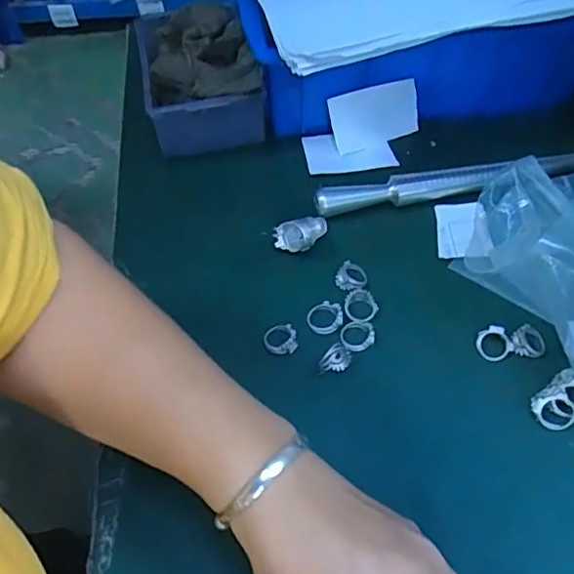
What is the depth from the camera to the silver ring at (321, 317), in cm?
37.5
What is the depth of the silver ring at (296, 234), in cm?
40.9
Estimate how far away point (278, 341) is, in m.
0.366
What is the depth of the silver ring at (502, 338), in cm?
36.0
